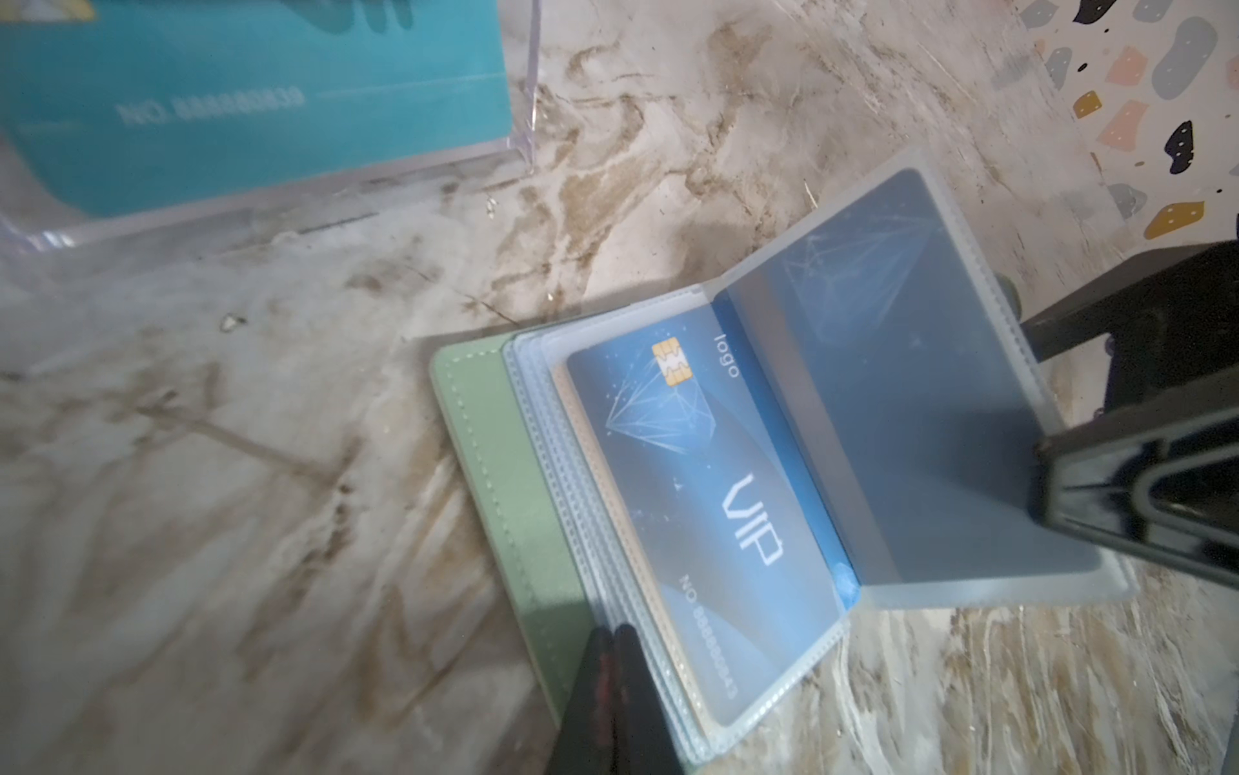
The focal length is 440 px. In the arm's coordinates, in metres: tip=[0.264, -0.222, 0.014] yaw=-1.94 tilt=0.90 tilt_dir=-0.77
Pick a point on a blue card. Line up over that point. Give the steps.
Blue card: at (725, 515)
Spot straight below the gripper: (594, 655)
Gap right in the image ≈ 0.028 m
Gap up in the image ≈ 0.029 m
Image right, in the arm's axes = (cos(yaw), sin(yaw)) = (cos(-1.94), sin(-1.94)) = (-0.361, -0.933)
Image up, in the arm's axes = (-sin(yaw), cos(yaw)) = (0.933, -0.361)
Move = gap right * image right + gap up * image up = 0.028 * (-0.361, -0.933) + 0.029 * (0.933, -0.361) = (0.017, -0.037) m
New position = tip + move = (0.264, -0.222) + (0.017, -0.037) = (0.281, -0.259) m
Length of the move = sqrt(0.017^2 + (-0.037)^2) = 0.041 m
Lined up to begin with (within 0.02 m)? 0.041 >= 0.02, so no
